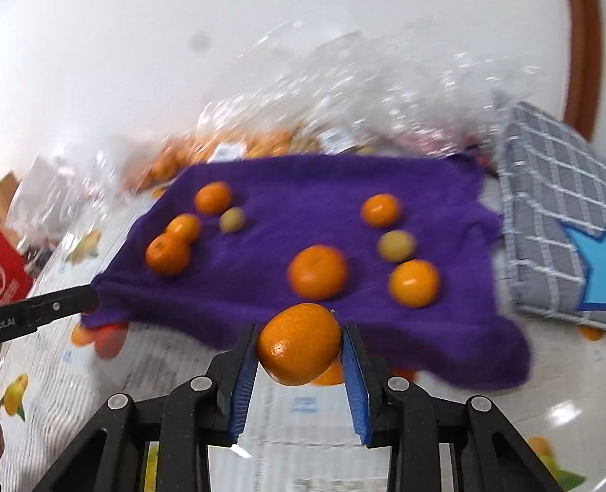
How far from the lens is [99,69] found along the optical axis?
37.3 cm

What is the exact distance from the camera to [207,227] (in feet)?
0.979

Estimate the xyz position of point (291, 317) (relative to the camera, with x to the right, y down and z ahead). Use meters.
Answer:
(-0.005, 0.029, 0.113)

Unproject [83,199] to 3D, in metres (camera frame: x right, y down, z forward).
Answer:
(-0.339, -0.077, 0.335)

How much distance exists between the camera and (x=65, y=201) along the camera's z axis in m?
0.319

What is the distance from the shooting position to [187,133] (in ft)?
1.396

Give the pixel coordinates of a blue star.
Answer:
(568, 231)

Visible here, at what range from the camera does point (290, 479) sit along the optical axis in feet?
0.409

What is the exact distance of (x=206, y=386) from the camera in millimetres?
73

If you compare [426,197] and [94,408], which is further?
[426,197]

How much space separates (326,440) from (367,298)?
0.107m

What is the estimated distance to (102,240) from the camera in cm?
33.2

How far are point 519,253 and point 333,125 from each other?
0.270 metres

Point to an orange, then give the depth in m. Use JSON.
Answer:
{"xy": [300, 342], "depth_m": 0.104}

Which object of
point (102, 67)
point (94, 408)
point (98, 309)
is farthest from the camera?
point (102, 67)

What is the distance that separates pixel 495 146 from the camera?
0.846ft

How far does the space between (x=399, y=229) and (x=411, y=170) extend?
0.260 ft

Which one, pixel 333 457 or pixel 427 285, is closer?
pixel 333 457

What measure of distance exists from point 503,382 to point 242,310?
18.4 cm
